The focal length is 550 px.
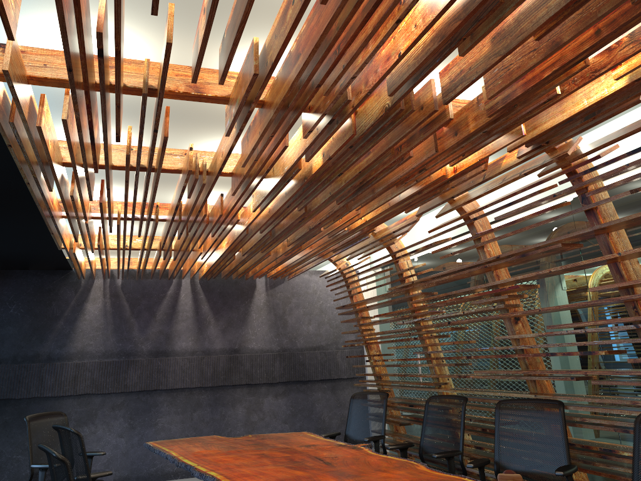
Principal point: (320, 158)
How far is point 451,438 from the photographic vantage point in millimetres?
4967

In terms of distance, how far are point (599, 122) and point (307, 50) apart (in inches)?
77.6

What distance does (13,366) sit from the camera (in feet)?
25.4

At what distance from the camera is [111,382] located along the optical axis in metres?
8.07

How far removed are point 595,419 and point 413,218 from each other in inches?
92.3

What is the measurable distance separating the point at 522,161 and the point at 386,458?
2651 millimetres

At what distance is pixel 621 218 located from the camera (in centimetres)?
354

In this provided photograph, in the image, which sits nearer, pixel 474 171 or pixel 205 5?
pixel 205 5

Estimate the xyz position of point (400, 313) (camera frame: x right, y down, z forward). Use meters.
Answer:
(0.95, 1.85, 6.55)

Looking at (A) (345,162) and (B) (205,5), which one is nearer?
(B) (205,5)

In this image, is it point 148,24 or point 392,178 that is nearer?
point 148,24

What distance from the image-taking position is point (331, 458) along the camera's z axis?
182 inches

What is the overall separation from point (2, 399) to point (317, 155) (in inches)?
258

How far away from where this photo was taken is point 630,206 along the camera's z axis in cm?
496

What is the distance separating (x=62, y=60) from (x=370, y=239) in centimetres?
442

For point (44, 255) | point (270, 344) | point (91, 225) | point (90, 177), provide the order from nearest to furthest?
point (90, 177) < point (91, 225) < point (44, 255) < point (270, 344)

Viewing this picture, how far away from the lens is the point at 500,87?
2.94 metres

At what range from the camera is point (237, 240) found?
21.0ft

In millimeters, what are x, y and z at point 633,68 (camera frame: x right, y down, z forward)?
(1596, -457, 2803)

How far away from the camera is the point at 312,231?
19.7ft

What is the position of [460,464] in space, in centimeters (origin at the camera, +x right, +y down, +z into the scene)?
(122, 266, 477)

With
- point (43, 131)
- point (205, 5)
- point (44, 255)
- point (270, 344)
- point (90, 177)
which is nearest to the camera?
point (205, 5)

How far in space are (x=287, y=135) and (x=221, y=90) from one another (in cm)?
56
